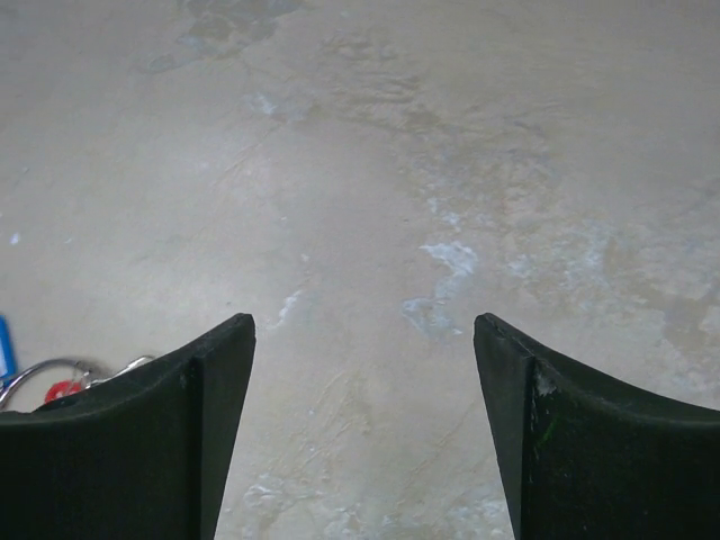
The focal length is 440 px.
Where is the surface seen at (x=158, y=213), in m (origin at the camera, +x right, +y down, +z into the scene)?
(-0.133, -0.040, 0.279)

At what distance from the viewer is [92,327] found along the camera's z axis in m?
0.27

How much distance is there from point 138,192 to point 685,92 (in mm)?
347

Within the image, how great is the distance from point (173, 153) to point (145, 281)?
0.09 m

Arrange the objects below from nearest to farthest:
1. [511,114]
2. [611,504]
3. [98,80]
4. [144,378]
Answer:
1. [611,504]
2. [144,378]
3. [511,114]
4. [98,80]

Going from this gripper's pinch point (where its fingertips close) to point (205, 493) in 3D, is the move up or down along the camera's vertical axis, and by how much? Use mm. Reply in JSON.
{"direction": "down", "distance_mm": 36}

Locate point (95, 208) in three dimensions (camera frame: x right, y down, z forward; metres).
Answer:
(-0.177, -0.044, 0.283)

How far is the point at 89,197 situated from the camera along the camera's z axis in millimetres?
285

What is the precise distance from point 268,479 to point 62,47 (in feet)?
1.06

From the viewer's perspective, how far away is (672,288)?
246 mm

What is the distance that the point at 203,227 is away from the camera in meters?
0.28

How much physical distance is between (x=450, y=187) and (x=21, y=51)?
0.32m

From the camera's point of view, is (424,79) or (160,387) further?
(424,79)

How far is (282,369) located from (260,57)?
0.20 metres

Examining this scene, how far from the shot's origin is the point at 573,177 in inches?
10.32

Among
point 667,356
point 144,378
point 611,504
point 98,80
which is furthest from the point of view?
point 98,80

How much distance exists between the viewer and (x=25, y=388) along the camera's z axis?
0.869 feet

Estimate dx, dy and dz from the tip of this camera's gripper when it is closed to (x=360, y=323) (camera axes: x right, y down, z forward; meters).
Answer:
(-0.003, 0.012, 0.107)

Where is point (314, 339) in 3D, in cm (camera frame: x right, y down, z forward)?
(-3.1, 3.7, 25.7)

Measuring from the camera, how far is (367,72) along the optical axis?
28.5 cm

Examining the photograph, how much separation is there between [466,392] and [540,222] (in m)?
0.11

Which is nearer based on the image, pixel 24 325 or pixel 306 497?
pixel 306 497

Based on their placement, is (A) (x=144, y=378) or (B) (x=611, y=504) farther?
(A) (x=144, y=378)

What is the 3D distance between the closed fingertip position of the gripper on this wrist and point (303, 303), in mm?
118

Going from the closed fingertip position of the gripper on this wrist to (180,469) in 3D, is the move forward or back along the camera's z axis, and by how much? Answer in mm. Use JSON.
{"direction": "back", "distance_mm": 59}

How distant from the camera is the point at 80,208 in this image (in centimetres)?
28.4

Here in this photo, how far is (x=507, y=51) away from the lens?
11.04 inches
